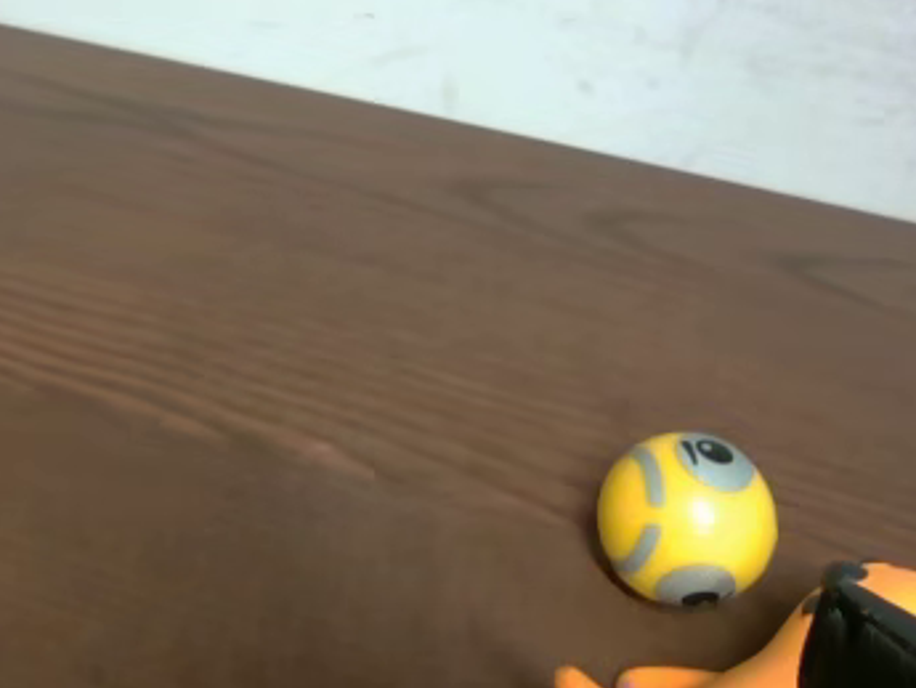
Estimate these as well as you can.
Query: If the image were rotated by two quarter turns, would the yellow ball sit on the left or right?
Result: left
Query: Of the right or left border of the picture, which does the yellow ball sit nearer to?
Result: right
